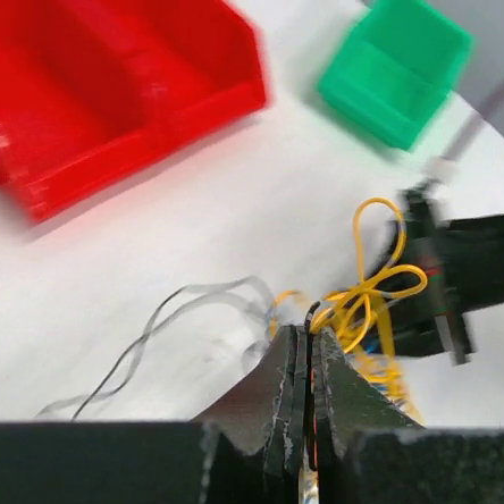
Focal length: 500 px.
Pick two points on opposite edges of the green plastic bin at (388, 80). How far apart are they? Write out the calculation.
True span ≈ 12.2 cm
Opposite edges: (349, 35), (445, 99)
Apparent span = √((445 − 349)² + (99 − 35)²) = 115 px
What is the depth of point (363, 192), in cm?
49.7
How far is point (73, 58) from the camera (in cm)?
38.6
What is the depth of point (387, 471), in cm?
3.2
